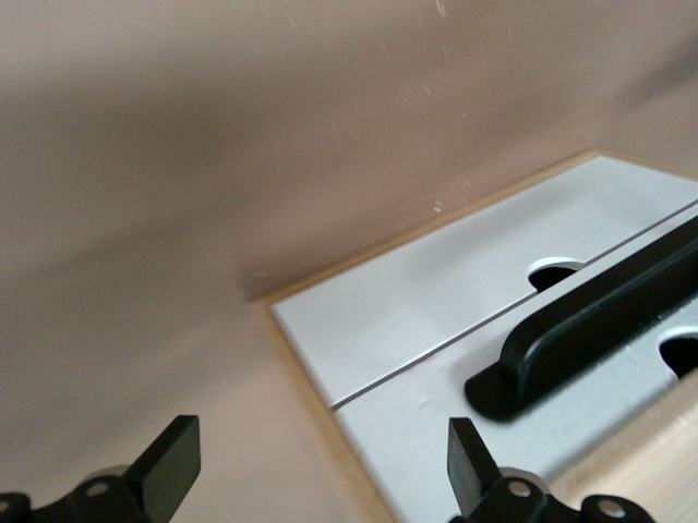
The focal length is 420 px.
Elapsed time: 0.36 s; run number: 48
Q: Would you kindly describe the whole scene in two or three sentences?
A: A smooth, brownish surface with a few pale flecks fills much of the view, while white panels edged in a light wood colour sit on the right. A long black bar resembling a handle is attached to one panel, and dark rounded openings can be seen nearby. Two black gripper fingers reach in from the bottom edge.
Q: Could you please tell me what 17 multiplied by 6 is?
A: It is 102.
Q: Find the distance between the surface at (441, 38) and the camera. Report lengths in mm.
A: 277 mm
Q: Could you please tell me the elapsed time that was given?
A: 0.36 s
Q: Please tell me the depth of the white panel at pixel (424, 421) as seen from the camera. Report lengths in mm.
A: 219 mm
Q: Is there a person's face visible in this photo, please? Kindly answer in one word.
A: No
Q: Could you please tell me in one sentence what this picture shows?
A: It shows a tilted, close-up view of white panels with a wood-coloured border and a black handle-like bar, set against a brownish surface.
